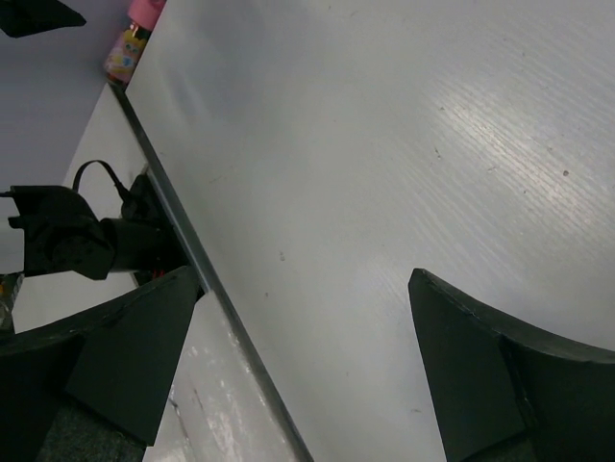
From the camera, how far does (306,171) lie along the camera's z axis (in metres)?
0.329

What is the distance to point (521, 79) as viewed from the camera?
22.8 centimetres

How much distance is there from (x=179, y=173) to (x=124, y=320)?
0.385 meters

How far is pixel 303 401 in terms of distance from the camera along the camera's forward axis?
1.048ft

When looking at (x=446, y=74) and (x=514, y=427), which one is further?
(x=446, y=74)

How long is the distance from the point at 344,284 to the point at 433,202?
0.310 feet

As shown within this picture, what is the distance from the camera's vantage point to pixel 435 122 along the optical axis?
26.0 centimetres

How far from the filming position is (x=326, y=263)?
311mm

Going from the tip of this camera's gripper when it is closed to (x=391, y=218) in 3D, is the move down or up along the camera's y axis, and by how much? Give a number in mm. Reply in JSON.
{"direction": "up", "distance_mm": 26}

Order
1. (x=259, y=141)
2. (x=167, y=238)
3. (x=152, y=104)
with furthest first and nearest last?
(x=152, y=104), (x=167, y=238), (x=259, y=141)

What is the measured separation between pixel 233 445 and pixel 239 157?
0.284 metres

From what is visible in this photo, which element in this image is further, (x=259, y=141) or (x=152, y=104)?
(x=152, y=104)

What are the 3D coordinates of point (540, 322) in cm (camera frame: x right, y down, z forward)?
(12.9, 5.5, 21.5)

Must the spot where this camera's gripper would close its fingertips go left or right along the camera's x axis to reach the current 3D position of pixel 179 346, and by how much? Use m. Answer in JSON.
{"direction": "left", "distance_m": 0.042}

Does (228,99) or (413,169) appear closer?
(413,169)

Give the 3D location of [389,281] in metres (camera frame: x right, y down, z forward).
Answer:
(0.054, 0.039, 0.275)

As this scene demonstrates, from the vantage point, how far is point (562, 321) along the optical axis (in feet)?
0.684

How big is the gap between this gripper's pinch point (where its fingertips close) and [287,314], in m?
0.195

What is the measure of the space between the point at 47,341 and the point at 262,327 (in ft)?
0.940

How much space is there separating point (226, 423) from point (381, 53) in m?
0.367

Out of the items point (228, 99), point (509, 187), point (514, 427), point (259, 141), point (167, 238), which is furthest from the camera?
point (167, 238)

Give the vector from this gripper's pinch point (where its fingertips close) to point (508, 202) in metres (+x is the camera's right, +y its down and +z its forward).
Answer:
(0.123, -0.035, 0.079)

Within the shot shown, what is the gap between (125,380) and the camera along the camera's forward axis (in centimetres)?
9.6

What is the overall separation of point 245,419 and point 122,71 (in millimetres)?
486

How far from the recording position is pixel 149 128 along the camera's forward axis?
19.71 inches

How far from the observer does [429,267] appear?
0.257 meters

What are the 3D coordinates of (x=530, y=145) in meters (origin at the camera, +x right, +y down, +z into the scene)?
(0.128, -0.049, 0.223)
